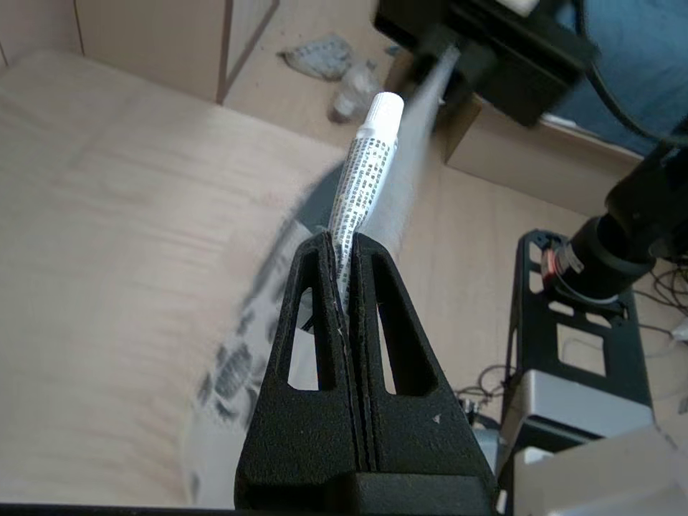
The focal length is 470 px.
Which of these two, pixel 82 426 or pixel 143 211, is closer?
pixel 82 426

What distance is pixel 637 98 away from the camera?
1.312 meters

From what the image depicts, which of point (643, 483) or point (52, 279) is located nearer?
point (52, 279)

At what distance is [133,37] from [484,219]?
138.8 centimetres

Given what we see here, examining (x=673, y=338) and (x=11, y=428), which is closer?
(x=11, y=428)

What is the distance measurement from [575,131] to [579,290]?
102.8 centimetres

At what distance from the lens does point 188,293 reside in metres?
0.297

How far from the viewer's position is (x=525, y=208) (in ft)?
5.555

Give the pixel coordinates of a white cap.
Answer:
[385,114]

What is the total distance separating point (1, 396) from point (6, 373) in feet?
0.043

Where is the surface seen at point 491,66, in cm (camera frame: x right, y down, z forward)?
(7.5, -9.8, 24.7)

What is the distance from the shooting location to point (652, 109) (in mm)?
1323

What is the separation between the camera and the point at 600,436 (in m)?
0.496

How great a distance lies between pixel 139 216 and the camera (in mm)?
319

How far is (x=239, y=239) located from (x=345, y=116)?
55.34 inches

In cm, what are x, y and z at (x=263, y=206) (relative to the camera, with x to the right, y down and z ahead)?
(-6.4, -4.0, 35.6)

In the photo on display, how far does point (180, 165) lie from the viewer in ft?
1.160

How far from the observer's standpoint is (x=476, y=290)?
4.627ft
